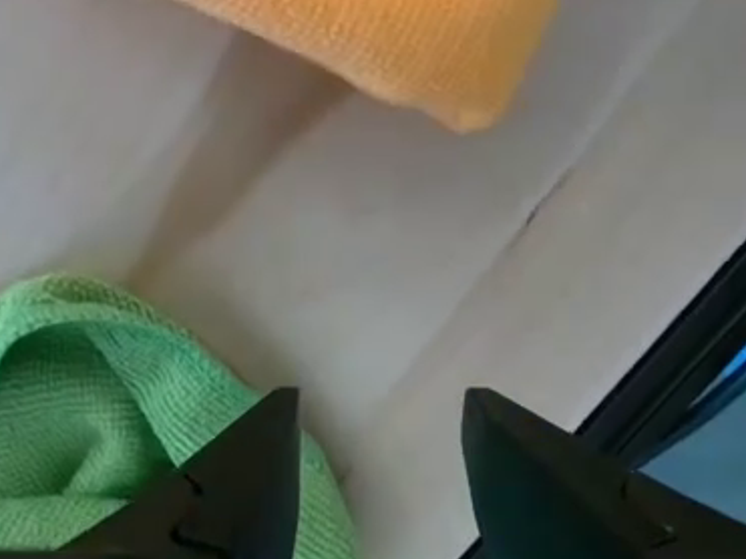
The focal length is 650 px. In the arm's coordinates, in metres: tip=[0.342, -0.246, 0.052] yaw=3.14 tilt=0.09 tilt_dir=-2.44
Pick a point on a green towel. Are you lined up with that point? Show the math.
Green towel: pixel (21, 411)
Going straight down, the gripper lands at: (357, 315)
Gap right in the picture ~ -0.080 m
Gap up in the picture ~ -0.016 m
Picture right, in the arm's axes = (cos(yaw), sin(yaw)) = (cos(3.14), sin(3.14)) = (-1.000, 0.002)
Picture up, in the arm's axes = (-sin(yaw), cos(yaw)) = (-0.002, -1.000)
Move = gap right * picture right + gap up * picture up = -0.080 * (-1.000, 0.002) + (-0.016) * (-0.002, -1.000) = (0.080, 0.016) m
Goal = tip + move = (0.342, -0.246) + (0.080, 0.016) = (0.422, -0.230) m
Length of the move = sqrt(0.080**2 + 0.016**2) = 0.082 m
Lined up (within 0.02 m)? 0.082 >= 0.02, so no
